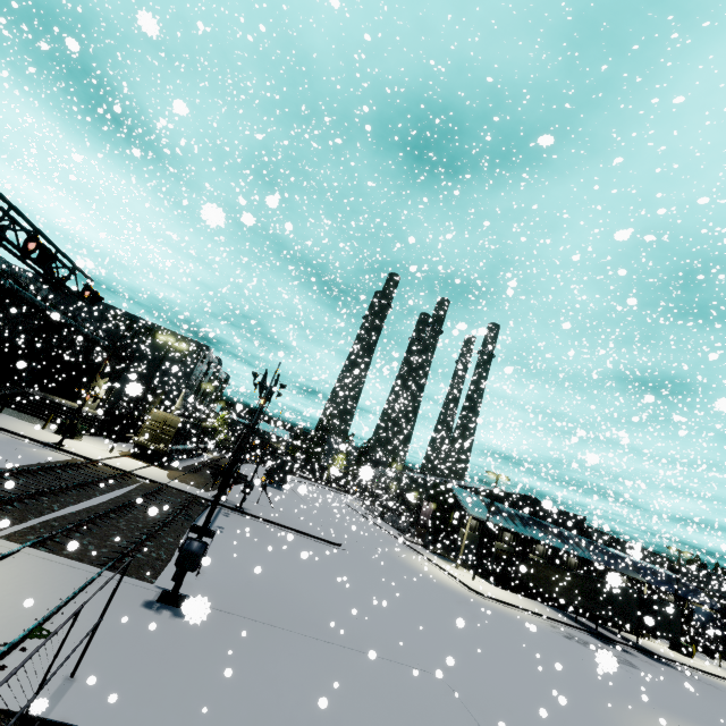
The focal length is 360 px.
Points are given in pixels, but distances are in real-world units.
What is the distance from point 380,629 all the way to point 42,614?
11.4 m

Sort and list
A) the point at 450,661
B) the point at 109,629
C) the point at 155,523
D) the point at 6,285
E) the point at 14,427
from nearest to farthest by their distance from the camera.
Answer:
the point at 450,661
the point at 109,629
the point at 155,523
the point at 14,427
the point at 6,285

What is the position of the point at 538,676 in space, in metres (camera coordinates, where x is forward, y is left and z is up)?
(15.88, -7.67, -13.72)

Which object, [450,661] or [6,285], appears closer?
[450,661]

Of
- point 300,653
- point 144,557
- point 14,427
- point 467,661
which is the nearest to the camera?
point 300,653

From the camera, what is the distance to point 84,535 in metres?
12.3

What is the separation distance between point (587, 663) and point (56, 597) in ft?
87.6

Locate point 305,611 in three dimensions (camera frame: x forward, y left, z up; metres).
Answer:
(13.36, 2.11, -9.16)

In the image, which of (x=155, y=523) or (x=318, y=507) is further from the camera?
(x=318, y=507)

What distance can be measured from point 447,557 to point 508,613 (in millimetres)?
16452

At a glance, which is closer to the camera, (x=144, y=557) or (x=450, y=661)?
(x=450, y=661)

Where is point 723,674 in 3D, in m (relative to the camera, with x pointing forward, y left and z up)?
(34.41, -34.14, -29.51)

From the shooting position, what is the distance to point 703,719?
1883cm

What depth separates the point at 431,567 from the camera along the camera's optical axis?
109 feet

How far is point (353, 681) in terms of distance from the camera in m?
9.51

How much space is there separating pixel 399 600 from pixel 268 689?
1321 cm

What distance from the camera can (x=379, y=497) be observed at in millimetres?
63688

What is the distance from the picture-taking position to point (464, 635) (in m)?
17.6

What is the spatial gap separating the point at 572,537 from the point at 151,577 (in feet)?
163

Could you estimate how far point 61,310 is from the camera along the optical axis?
37938mm

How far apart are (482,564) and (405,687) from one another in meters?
38.7

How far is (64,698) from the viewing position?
585 centimetres

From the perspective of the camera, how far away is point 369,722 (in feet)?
26.7
